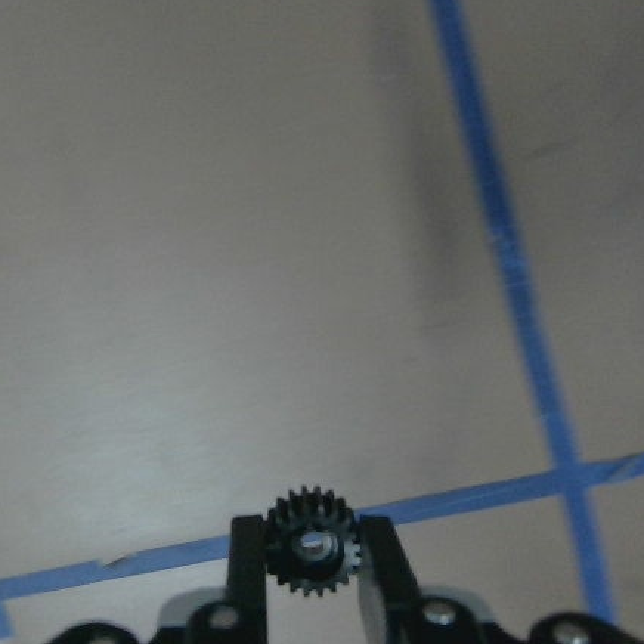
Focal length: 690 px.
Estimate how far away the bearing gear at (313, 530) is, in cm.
14.2
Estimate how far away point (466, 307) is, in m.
0.250
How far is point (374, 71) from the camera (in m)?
0.238
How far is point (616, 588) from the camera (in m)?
0.262
